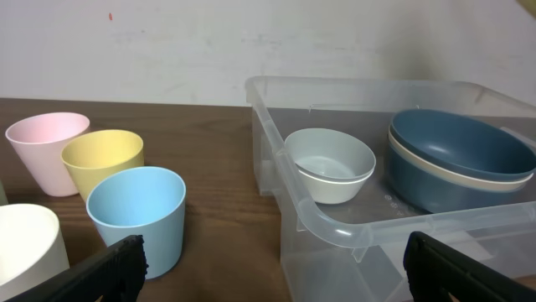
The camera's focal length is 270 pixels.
With respect to the gripper tips, the lateral displacement of the white bowl at 450,176 is 208 mm right.
The distance separating the dark blue bowl at 450,139 from the fingertips is 435 mm.
The estimated depth of the white bowl at 450,176 from the camera is 310 mm.
Measured sideways from the fingers, the position of the small yellow cup is 193 mm left.
The left/right displacement of the container at 345,238 relative to the tool tip is 42 mm right.
The remaining forward travel before the fingers are even with the small yellow cup is 210 mm.
Along the tool axis, the container at 345,238 sits beyond the tool tip by 43 mm.
